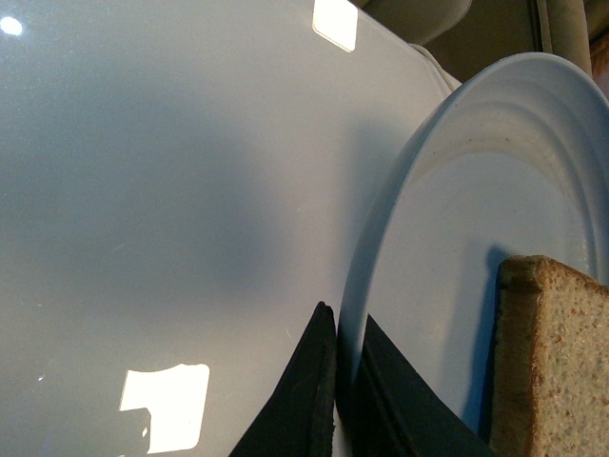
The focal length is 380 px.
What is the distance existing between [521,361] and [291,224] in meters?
0.293

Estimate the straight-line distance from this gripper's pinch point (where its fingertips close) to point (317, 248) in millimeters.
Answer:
321

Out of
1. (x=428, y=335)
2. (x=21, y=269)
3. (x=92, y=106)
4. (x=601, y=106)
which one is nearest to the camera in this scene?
(x=428, y=335)

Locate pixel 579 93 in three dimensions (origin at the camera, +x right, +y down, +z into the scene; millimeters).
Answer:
(110, -56, 150)

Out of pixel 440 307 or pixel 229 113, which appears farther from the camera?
pixel 229 113

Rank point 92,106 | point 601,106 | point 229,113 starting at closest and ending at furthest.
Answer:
point 601,106, point 92,106, point 229,113

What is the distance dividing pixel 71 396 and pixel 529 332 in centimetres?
29.2

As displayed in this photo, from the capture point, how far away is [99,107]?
0.312 meters

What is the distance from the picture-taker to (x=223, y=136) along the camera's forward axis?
0.378 m

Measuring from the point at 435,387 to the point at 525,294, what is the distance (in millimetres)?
52

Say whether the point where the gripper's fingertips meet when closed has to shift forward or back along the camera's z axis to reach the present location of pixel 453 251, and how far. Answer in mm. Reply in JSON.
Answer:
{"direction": "forward", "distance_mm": 34}

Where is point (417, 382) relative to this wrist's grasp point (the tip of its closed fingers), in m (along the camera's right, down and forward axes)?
(0.013, 0.007, -0.030)

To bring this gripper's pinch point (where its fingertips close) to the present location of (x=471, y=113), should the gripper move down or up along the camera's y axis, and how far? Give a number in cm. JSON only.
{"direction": "up", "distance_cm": 6.3}

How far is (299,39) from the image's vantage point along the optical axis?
18.11 inches

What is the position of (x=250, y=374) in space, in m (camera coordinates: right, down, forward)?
(-0.049, 0.130, 0.352)

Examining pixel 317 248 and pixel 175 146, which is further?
pixel 317 248

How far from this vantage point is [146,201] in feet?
1.057

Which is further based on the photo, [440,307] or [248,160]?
[248,160]

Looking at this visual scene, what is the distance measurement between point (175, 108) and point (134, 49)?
0.060m

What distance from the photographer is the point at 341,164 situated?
1.526 feet

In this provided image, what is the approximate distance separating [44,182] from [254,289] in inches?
7.63

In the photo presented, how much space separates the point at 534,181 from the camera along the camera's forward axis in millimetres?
168

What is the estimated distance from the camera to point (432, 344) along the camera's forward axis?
0.128 metres

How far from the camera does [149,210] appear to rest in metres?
0.323

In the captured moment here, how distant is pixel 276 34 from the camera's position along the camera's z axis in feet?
1.443

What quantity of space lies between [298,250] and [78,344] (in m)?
0.215

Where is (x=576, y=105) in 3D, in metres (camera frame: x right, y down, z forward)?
(0.112, -0.053, 0.154)
